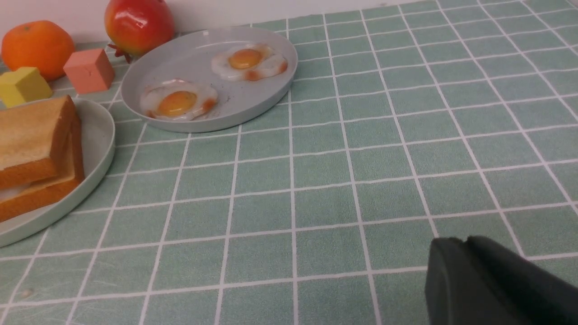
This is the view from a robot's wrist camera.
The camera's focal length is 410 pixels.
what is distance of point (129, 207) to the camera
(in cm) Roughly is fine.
33
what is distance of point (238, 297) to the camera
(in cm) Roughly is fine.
26
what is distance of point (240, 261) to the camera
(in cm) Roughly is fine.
28
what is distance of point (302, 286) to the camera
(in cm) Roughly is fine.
26
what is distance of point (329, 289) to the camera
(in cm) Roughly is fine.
26
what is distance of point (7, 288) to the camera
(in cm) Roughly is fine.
29
